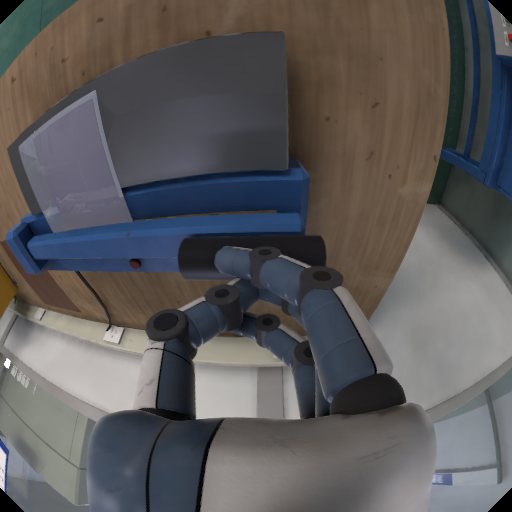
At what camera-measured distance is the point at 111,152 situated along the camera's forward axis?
0.140 m

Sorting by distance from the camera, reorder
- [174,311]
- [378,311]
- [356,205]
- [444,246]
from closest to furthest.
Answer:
[174,311], [356,205], [378,311], [444,246]

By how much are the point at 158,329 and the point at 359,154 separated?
0.244m

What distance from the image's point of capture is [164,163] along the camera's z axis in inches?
5.98

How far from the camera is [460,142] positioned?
0.717 metres

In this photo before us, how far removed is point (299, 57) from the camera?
131 mm

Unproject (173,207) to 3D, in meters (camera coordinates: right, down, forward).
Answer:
(-0.077, -0.045, 0.180)

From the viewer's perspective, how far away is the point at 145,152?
5.66 inches

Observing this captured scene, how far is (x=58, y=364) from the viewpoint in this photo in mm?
396

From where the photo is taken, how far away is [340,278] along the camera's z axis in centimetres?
7.5

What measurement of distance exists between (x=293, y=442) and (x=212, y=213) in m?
0.181

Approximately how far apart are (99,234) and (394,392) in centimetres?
23.0

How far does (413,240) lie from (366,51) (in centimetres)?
92.0

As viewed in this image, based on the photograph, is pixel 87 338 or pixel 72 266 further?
pixel 87 338

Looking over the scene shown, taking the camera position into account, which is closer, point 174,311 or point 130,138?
point 174,311

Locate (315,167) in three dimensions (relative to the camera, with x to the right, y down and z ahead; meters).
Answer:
(0.066, -0.098, 0.210)

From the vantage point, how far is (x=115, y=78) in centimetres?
9.6

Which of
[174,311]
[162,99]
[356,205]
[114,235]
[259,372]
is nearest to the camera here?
[174,311]

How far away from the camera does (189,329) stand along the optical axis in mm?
88

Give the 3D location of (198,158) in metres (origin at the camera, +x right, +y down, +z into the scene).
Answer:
(-0.046, -0.078, 0.150)

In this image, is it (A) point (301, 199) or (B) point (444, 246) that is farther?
(B) point (444, 246)

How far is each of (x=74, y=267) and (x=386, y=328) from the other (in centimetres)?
72.9

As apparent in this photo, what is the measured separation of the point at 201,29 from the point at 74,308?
0.722 m
